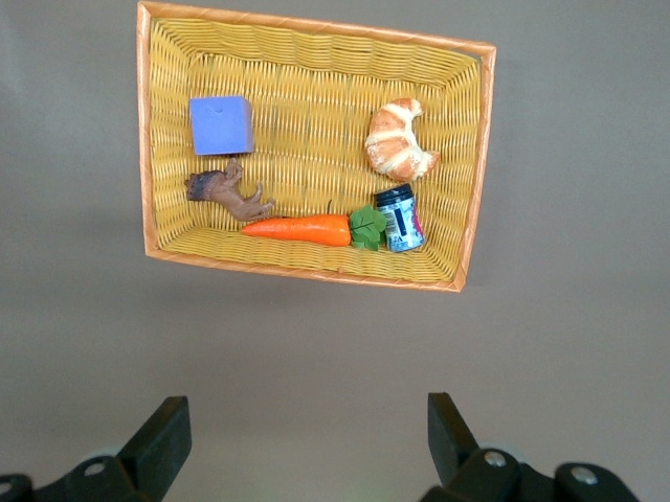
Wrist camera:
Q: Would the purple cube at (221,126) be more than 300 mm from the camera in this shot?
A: yes
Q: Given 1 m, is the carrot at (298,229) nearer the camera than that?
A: yes
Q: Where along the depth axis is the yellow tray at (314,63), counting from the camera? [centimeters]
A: 48.5 cm
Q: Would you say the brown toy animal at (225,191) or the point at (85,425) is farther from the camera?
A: the point at (85,425)
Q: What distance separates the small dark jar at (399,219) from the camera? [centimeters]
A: 49.2 cm
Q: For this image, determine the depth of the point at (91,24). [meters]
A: 0.491 m
